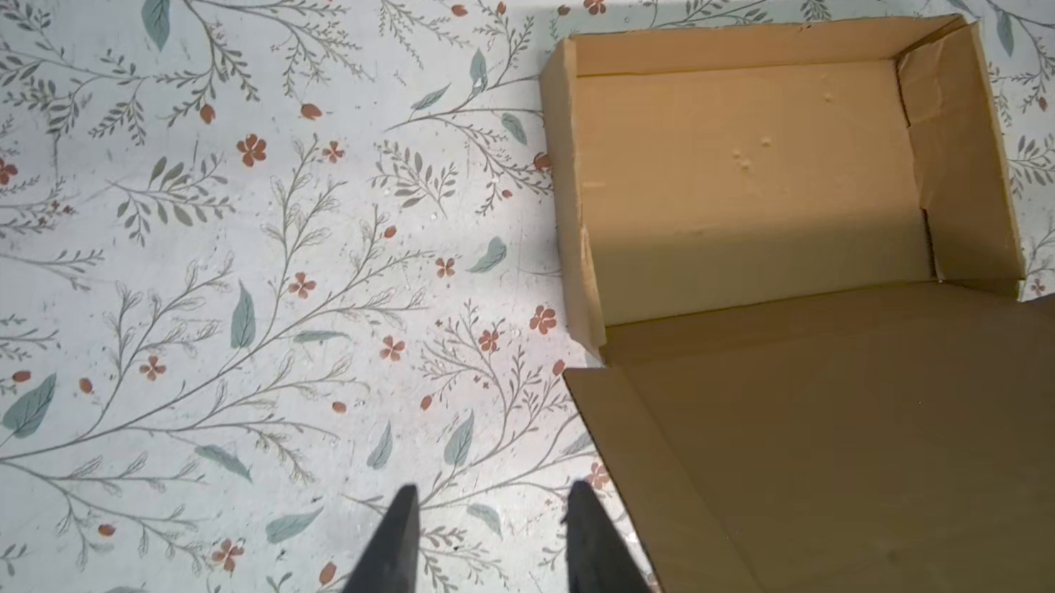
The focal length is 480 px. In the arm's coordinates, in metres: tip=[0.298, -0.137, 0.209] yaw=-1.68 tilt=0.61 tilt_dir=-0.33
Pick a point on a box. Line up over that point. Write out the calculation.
Box: at (887, 448)
Going straight down, the gripper lands at: (436, 374)
Gap right in the image ≈ 0.181 m
Gap up in the image ≈ -0.018 m
Image right, in the arm's axes = (cos(yaw), sin(yaw)) = (cos(-1.68), sin(-1.68)) = (-0.109, -0.994)
Image up, in the arm's axes = (-sin(yaw), cos(yaw)) = (0.994, -0.109)
Move = gap right × image right + gap up × image up = 0.181 × (-0.109, -0.994) + (-0.018) × (0.994, -0.109) = (-0.038, -0.178) m
New position = tip + move = (0.298, -0.137) + (-0.038, -0.178) = (0.260, -0.315) m
Distance to move = √((-0.038)² + (-0.178)²) = 0.182 m
Lined up already (within 0.02 m)? 0.182 ≥ 0.02, so no
